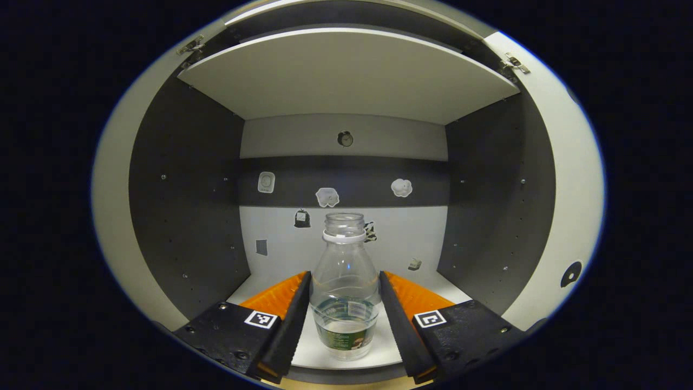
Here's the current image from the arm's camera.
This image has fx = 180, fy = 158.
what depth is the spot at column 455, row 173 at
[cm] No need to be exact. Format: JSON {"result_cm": 33}
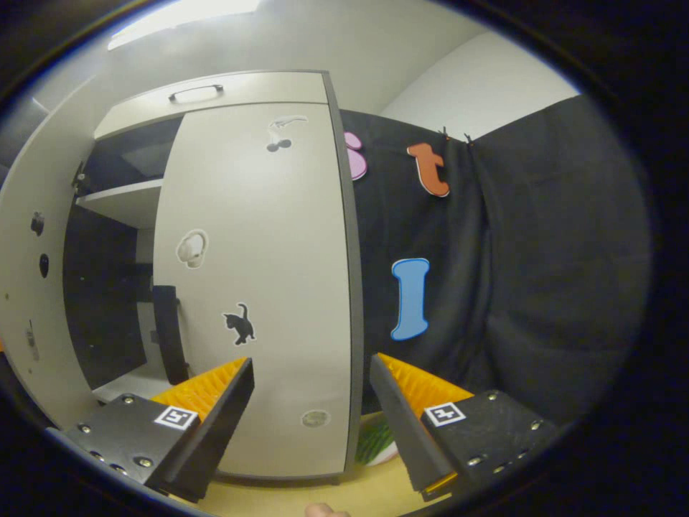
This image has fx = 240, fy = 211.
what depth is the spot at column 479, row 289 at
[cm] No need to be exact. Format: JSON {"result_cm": 81}
